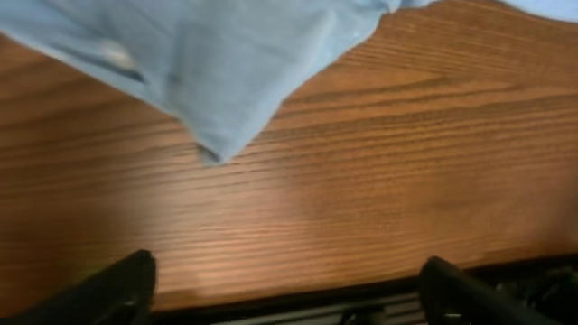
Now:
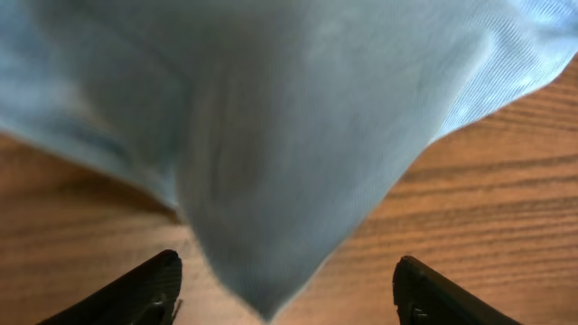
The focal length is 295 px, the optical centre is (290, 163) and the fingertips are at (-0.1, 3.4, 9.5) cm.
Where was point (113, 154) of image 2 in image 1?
[133, 80]
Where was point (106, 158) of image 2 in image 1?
[127, 83]
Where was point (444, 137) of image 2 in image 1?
[325, 73]
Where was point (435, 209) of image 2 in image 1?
[329, 122]
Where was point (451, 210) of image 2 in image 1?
[339, 122]
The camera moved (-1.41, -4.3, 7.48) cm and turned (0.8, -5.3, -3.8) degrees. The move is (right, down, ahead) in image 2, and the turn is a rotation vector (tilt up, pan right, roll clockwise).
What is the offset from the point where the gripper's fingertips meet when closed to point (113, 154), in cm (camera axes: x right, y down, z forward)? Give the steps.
Match in image 1: (133, 80)
Lens distortion: small
Corrected for the turn = (133, 80) rotated by (-0.8, 5.3, 3.8) degrees = (172, 79)
Disparity in y = 79 - 154 = -75 px
Pixels from centre = 79 - 163 = -84 px
Depth = (focal length · move down - pixels from centre · move ahead) / disparity = (295 · (-4.3) - (-84) · 7.48) / (-75) = (-1268.5 - (-628.32)) / (-75) = -640.18 / (-75) = 8.5 cm
Right of the camera = (x - centre x) · depth / focal length = (113 - 290) · 8.5 / 295 = -5.1 cm
Down from the camera = (y - centre y) · depth / focal length = (154 - 163) · 8.5 / 295 = -0.3 cm
From the fingertips = (right, down, depth) - fingertips = (-5.1, -0.3, 8.5) - (-0.1, 3.4, 9.5) = (-5.0, -3.7, -1.0) cm
Is that point where the fingertips would close? no
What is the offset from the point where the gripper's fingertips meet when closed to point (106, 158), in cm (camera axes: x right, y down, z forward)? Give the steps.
Match in image 1: (127, 83)
Lens distortion: small
Corrected for the turn = (127, 83) rotated by (-0.8, 5.3, 3.8) degrees = (167, 82)
Disparity in y = 82 - 158 = -76 px
Pixels from centre = 82 - 163 = -81 px
Depth = (focal length · move down - pixels from centre · move ahead) / disparity = (295 · (-4.3) - (-81) · 7.48) / (-76) = (-1268.5 - (-605.88)) / (-76) = -662.62 / (-76) = 8.7 cm
Right of the camera = (x - centre x) · depth / focal length = (106 - 290) · 8.7 / 295 = -5.4 cm
Down from the camera = (y - centre y) · depth / focal length = (158 - 163) · 8.7 / 295 = -0.1 cm
From the fingertips = (right, down, depth) - fingertips = (-5.4, -0.1, 8.7) - (-0.1, 3.4, 9.5) = (-5.3, -3.5, -0.8) cm
Is that point where the fingertips would close? no
